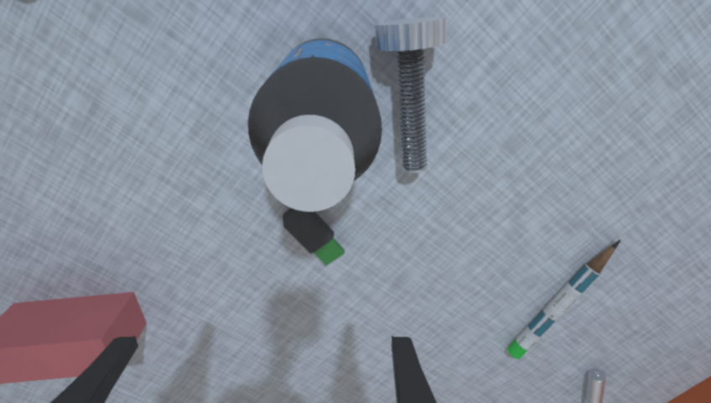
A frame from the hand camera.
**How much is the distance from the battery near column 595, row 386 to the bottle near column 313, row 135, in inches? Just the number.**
15.2

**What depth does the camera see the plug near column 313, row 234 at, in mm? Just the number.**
292

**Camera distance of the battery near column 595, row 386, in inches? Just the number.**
14.7

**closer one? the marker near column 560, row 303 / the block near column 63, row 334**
block

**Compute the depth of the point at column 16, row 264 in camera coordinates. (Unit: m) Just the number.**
0.309

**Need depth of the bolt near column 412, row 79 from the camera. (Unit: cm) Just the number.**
23.3

